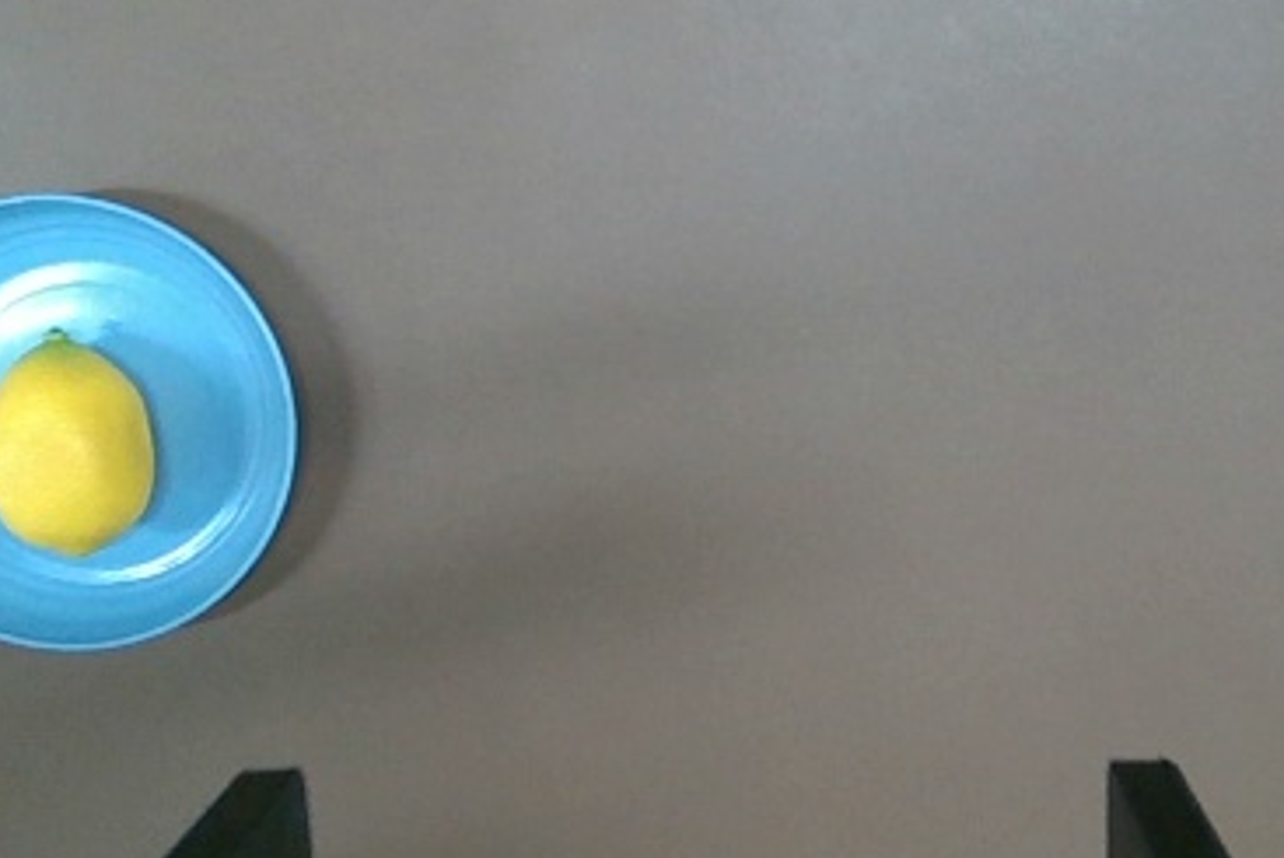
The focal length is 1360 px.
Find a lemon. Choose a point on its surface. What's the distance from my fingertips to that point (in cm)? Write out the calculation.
Where the fingertips would meet: at (713, 782), depth ≈ 16.4 cm
Lemon: at (68, 450), depth ≈ 53.2 cm
Forward = object depth - fingertip depth = 53.2 - 16.4 = 36.8 cm
Right of the fingertips ≈ -28.0 cm
Down from the fingertips ≈ 0.4 cm
Straight-line distance = √(forward² + right² + down²) = √(36.8² + (-28.0)² + 0.4²) = 46.2 cm
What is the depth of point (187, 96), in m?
0.579
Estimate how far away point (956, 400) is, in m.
0.604
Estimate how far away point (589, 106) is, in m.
0.585
